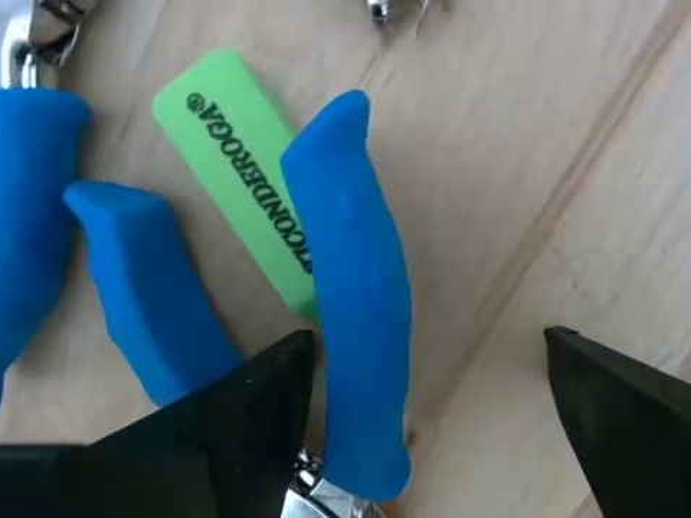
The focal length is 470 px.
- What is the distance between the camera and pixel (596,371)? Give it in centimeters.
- about 8.1cm
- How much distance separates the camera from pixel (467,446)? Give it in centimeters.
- about 11.2cm
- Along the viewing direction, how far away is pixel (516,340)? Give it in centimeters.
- about 10.5cm
